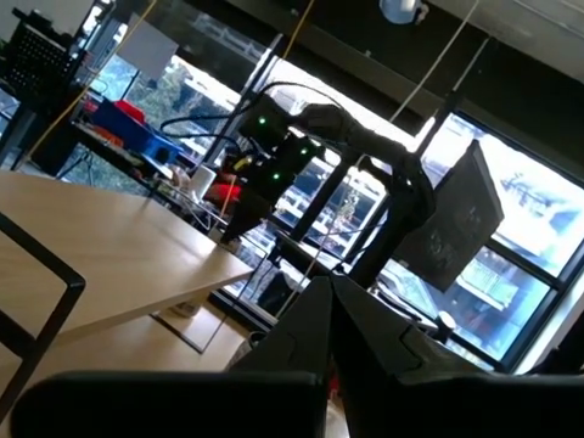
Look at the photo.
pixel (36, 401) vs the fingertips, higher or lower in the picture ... lower
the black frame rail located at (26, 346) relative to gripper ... 13.1 centimeters left, then 5.8 centimeters down, then 5.2 centimeters forward
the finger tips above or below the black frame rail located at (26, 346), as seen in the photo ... above
